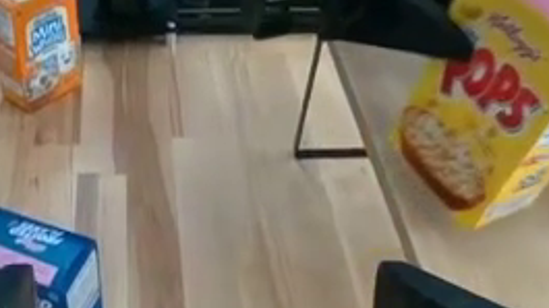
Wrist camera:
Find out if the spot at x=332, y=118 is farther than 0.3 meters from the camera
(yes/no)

Yes

